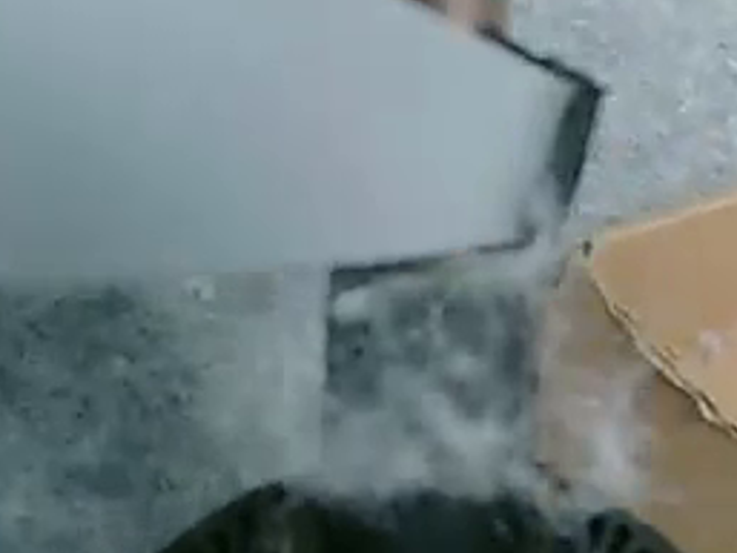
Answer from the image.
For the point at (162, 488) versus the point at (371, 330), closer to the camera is the point at (371, 330).
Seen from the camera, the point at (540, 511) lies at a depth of 12 centimetres.
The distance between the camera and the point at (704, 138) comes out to 45 centimetres.
